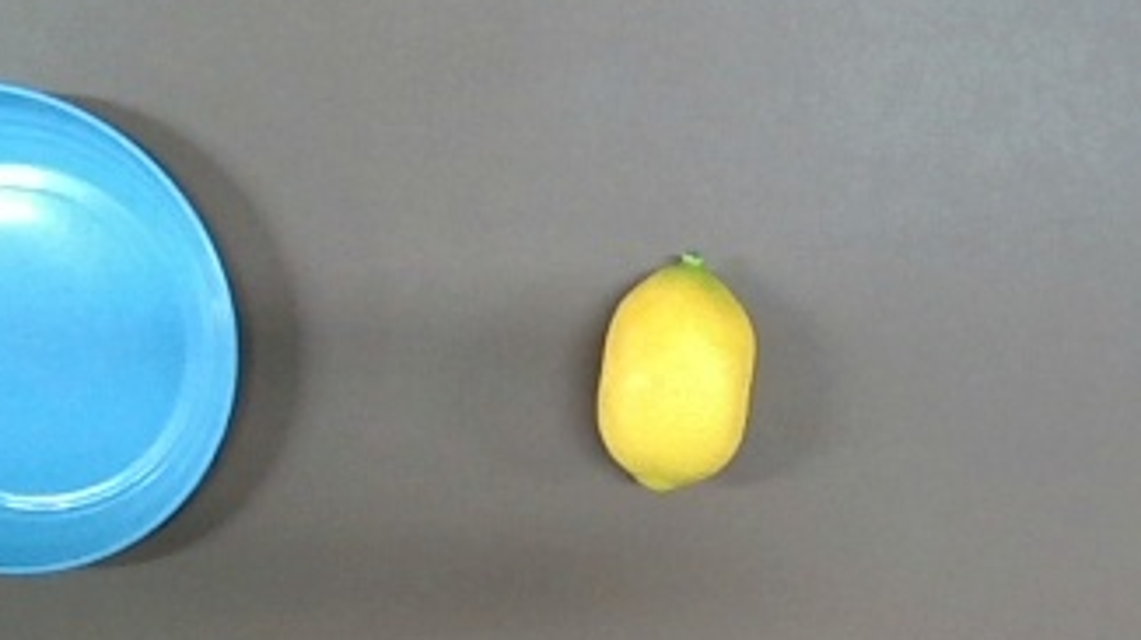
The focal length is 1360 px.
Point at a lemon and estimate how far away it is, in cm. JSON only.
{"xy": [677, 344], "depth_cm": 50.3}
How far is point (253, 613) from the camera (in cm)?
58.9
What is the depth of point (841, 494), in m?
0.578
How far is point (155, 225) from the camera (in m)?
0.546
